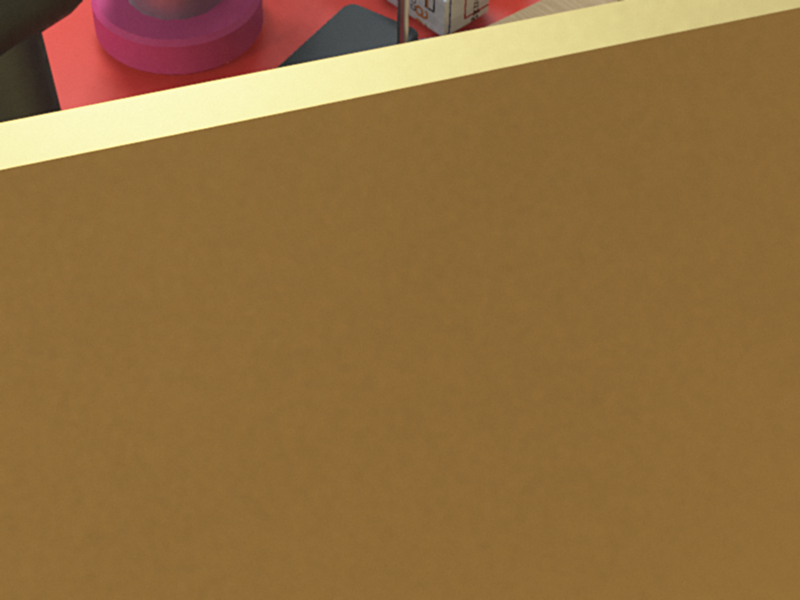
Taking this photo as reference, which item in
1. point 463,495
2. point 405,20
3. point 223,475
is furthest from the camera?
point 405,20

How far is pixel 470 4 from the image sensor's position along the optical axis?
1.41 meters

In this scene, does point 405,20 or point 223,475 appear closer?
point 223,475

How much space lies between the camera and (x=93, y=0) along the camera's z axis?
1385 millimetres

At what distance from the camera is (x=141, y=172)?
52.2 cm

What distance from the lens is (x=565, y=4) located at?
4.671ft

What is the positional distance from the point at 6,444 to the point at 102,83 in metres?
0.81

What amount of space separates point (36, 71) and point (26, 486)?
225mm

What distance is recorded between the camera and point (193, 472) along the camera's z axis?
0.63 metres

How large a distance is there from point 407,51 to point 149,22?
33.73 inches

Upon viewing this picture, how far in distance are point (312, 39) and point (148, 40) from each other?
131 mm

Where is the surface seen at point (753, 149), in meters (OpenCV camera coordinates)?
(0.122, -0.052, 0.603)

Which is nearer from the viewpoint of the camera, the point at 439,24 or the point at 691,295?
the point at 691,295

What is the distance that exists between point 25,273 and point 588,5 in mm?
955

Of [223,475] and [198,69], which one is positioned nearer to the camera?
[223,475]

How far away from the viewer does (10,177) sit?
19.97 inches

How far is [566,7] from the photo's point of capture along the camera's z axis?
142.1cm

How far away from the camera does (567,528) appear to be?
740 mm

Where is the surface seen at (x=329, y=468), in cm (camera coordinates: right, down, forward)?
(-2.6, 6.3, 65.7)

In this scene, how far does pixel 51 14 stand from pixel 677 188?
0.29 meters

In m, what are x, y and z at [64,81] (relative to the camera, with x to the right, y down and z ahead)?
(-0.263, -0.171, 1.369)

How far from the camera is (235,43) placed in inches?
54.13

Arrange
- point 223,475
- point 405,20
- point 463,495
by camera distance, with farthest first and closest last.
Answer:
point 405,20
point 463,495
point 223,475
